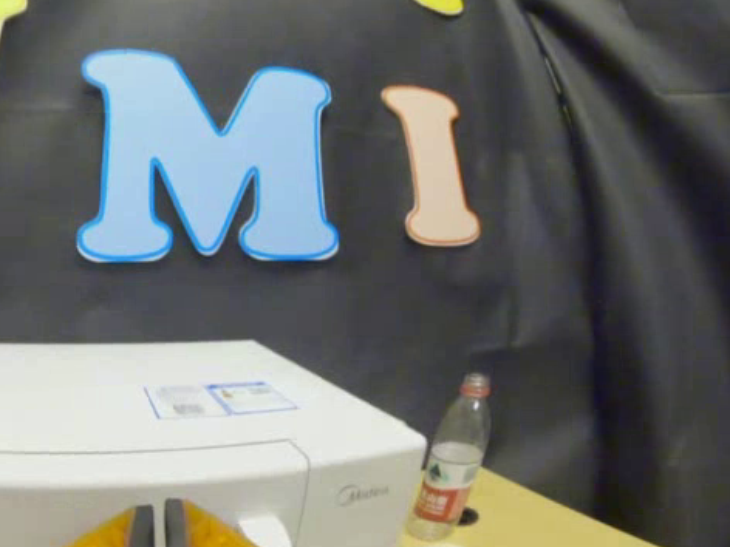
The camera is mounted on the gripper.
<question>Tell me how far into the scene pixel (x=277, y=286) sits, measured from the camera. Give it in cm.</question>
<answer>67.4 centimetres</answer>
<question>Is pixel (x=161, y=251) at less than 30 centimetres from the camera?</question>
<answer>no</answer>
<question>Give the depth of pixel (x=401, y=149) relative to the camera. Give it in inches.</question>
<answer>32.7 inches</answer>
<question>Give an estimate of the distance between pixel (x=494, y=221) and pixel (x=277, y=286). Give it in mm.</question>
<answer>486 millimetres</answer>
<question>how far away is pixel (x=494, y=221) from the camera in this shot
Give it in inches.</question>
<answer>37.3 inches</answer>
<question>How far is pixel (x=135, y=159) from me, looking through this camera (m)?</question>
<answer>0.558 metres</answer>
